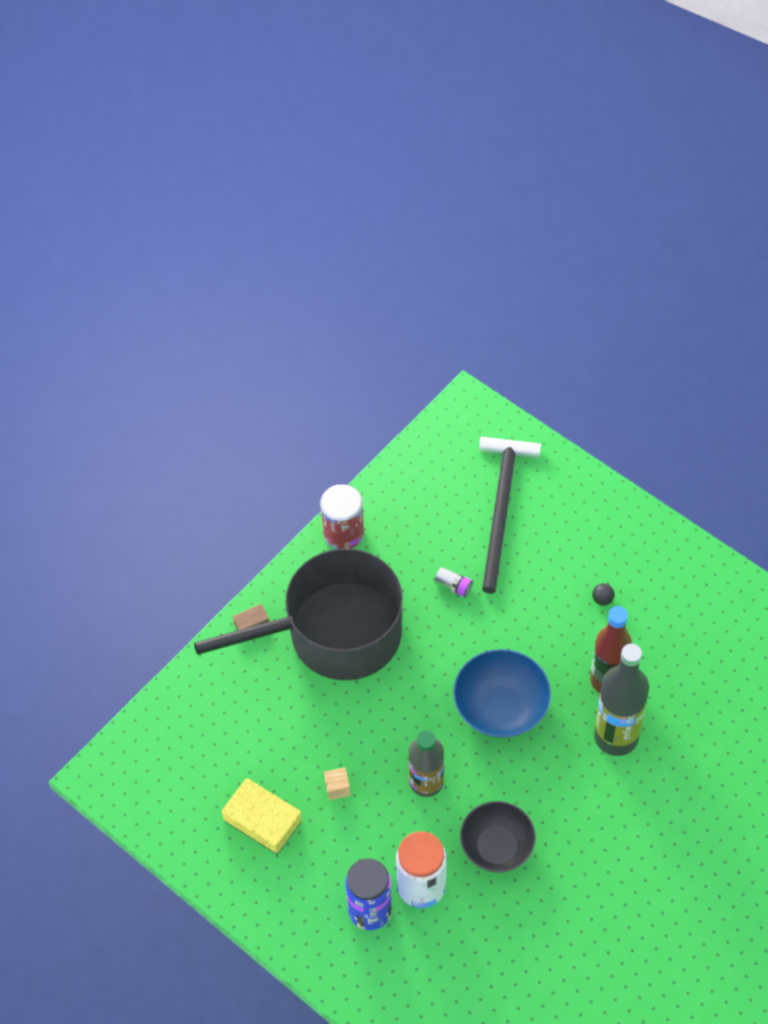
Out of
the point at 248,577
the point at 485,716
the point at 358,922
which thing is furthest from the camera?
the point at 248,577

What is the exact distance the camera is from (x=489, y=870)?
3.129 metres

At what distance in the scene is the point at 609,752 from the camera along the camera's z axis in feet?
10.727

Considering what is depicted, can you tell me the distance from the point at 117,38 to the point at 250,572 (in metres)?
1.726

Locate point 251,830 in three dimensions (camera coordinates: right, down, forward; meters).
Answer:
(-0.215, 0.518, 3.177)

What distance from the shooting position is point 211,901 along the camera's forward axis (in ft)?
10.355

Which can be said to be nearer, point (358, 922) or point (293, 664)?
point (358, 922)

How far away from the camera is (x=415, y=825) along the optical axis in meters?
3.218

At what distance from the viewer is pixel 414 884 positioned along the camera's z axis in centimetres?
305.3

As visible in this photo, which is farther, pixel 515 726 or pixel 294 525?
pixel 294 525

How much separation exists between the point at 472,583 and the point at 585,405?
128.2 centimetres

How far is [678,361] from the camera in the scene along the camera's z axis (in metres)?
4.679

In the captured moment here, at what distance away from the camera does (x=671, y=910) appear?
10.273 ft

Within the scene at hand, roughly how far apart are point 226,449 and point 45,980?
130.8 cm

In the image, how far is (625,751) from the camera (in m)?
3.264

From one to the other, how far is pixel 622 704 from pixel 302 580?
615 mm

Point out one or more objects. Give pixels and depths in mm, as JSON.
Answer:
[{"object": "can", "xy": [342, 517], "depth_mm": 3406}, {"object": "bottle", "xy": [609, 646], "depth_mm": 3205}]

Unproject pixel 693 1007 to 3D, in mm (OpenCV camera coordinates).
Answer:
(483, 773, 3047)
